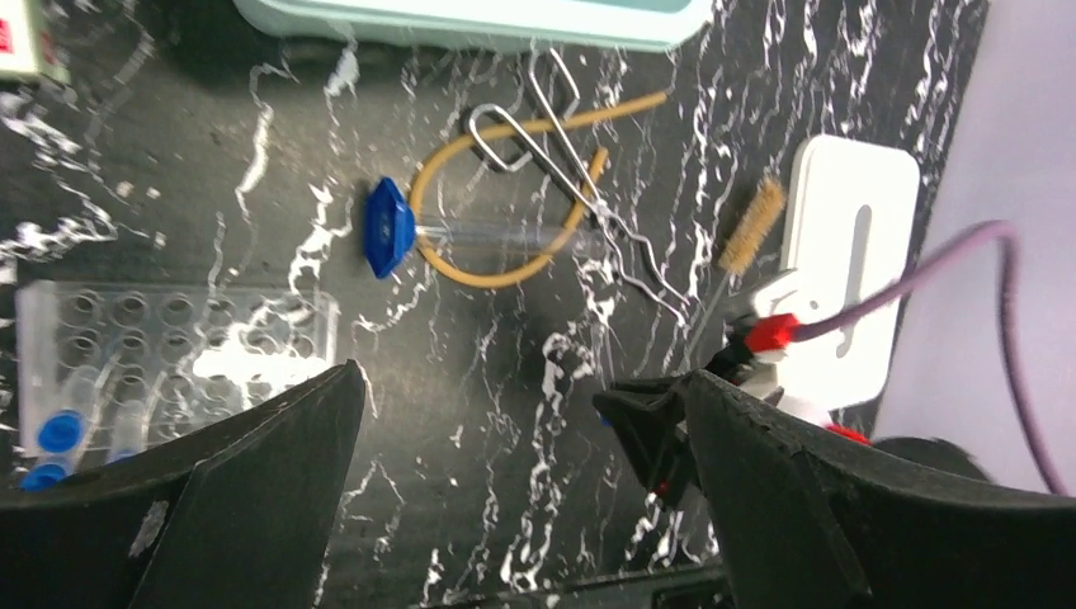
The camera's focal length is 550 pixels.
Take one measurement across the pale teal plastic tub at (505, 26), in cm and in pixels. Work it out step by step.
Physical size ≈ 22.4 cm
Opposite edges: (254, 26), (702, 26)
Apparent size = 702 - 254 = 448 px
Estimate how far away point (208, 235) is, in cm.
29.1
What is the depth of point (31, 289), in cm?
24.4
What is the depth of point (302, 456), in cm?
11.1
